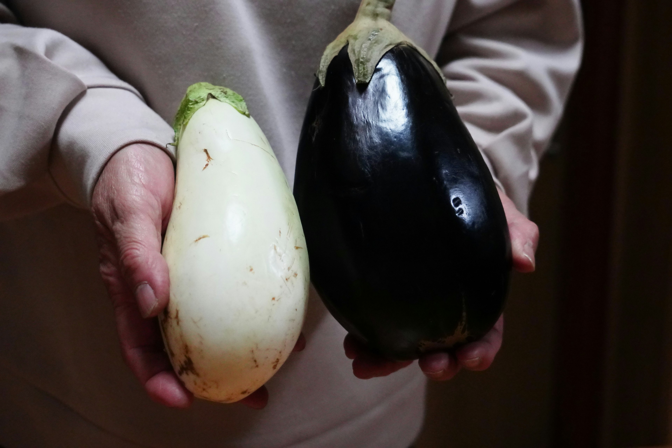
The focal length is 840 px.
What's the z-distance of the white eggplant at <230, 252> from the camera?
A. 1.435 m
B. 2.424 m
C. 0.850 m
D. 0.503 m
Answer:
D
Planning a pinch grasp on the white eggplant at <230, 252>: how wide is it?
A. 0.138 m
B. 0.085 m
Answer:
B
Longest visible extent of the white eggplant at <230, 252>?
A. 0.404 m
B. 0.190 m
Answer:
B
